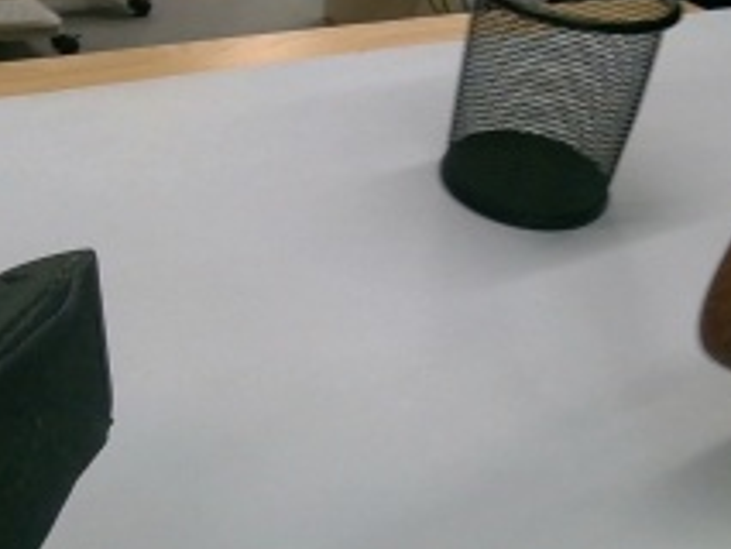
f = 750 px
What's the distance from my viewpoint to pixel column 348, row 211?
~13.2 inches
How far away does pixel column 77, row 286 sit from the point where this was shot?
~3.4 inches
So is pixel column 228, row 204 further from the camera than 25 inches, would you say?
nope
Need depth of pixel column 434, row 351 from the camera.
~10.6 inches
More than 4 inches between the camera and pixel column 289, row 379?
yep
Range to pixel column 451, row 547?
~8.2 inches
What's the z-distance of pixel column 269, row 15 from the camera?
~83.0 inches
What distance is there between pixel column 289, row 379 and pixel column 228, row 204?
~4.3 inches
